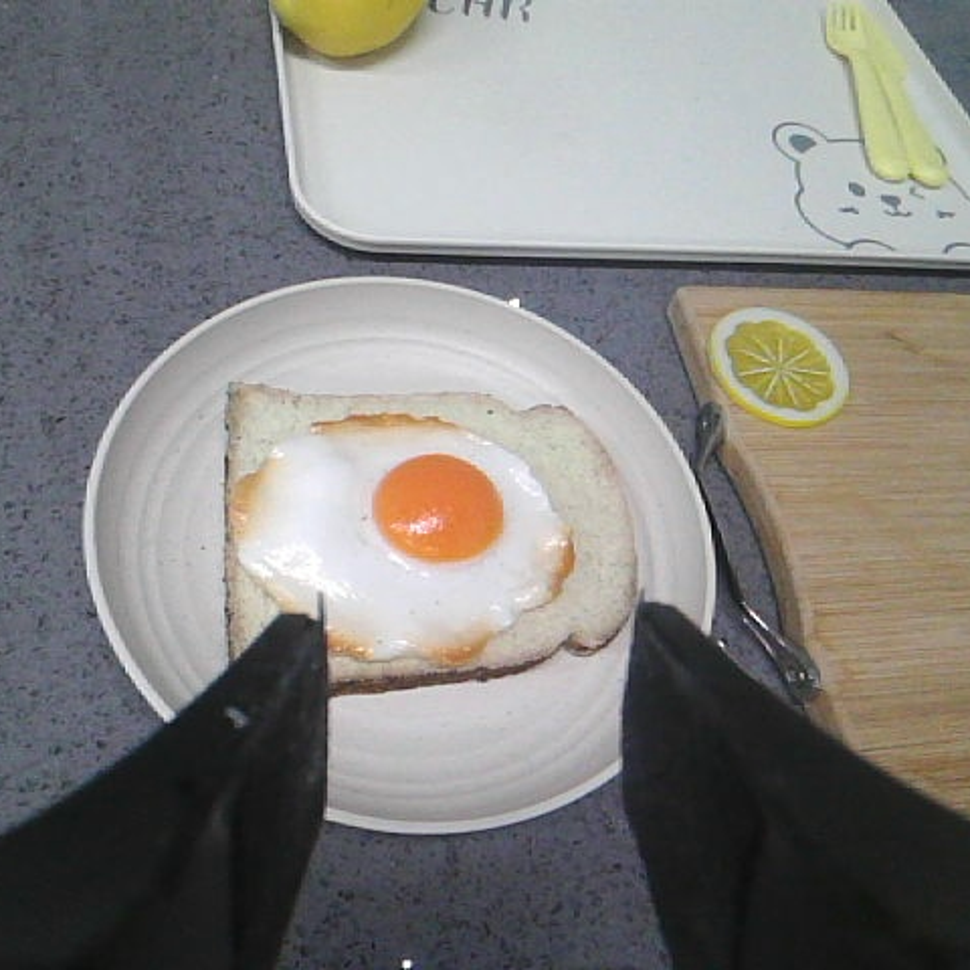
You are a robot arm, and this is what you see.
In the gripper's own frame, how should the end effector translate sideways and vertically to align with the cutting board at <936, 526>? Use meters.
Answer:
0.176 m to the right, then 0.087 m down
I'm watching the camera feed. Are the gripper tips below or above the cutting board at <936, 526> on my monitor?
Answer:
below
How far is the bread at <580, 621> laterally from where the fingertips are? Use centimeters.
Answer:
3.7 cm to the right
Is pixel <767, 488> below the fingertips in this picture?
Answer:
no
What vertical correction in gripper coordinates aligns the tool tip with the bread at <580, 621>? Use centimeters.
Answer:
9.1 cm down
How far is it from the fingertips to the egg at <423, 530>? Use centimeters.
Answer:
about 19.5 cm
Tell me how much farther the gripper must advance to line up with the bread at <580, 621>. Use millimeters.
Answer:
about 178 mm
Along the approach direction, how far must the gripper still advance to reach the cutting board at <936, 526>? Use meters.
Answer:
about 0.238 m
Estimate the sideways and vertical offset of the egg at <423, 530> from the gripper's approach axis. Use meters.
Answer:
0.012 m to the left, then 0.062 m down
